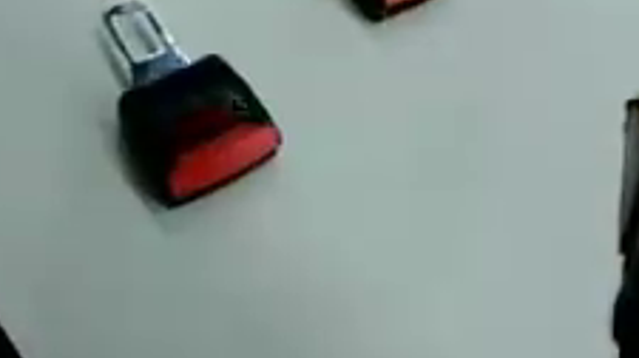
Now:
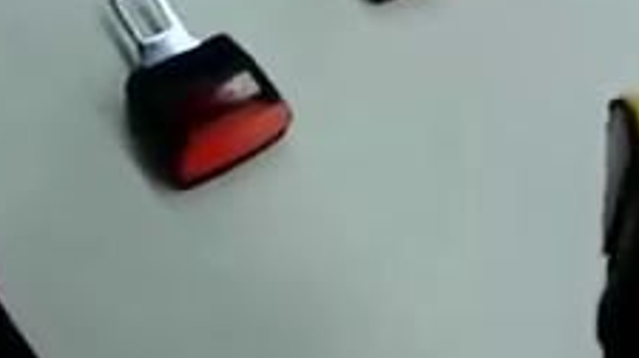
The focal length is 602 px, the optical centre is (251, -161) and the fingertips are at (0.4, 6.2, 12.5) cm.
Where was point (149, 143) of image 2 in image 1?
[140, 161]
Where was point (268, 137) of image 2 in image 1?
[258, 157]
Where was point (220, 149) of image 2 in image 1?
[210, 168]
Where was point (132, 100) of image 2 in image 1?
[124, 119]
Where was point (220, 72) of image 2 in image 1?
[211, 92]
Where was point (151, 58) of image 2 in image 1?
[144, 77]
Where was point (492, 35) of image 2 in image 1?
[490, 52]
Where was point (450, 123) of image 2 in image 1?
[444, 140]
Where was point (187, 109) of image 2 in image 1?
[178, 129]
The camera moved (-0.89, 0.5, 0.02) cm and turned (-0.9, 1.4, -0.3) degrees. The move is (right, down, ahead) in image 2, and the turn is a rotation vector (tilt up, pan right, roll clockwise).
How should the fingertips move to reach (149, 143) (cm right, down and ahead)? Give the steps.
In image 1: (140, 161)
Lens distortion: too large to triangulate
Depth by eye ≈ 19.9 cm
Right of the camera ≈ -3.8 cm
Down from the camera ≈ 11.2 cm
Offset = (right, down, depth) - fingertips = (-3.8, 11.2, 19.9) - (0.4, 6.2, 12.5) = (-4.2, 5.0, 7.4) cm
Between the fingers? no
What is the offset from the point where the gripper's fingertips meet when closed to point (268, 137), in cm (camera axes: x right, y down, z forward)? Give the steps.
In image 1: (258, 157)
Lens distortion: noticeable, but triangulation still works here
Without the rotation = (258, 157) rotated by (0.9, -1.4, 0.3) degrees = (242, 145)
Disparity in x = 242 - 268 = -26 px
Pixels from centre = 242 - 251 = -9 px
Depth = (focal length · move right - pixels from centre · move ahead) / disparity = (602 · (-0.89) - (-9) · 0.02) / (-26) = (-535.78 - (-0.18)) / (-26) = -535.6 / (-26) = 20.6 cm
Right of the camera ≈ 0.6 cm
Down from the camera ≈ 11.2 cm
Offset = (right, down, depth) - fingertips = (0.6, 11.2, 20.6) - (0.4, 6.2, 12.5) = (0.2, 5.0, 8.1) cm
Between the fingers? no
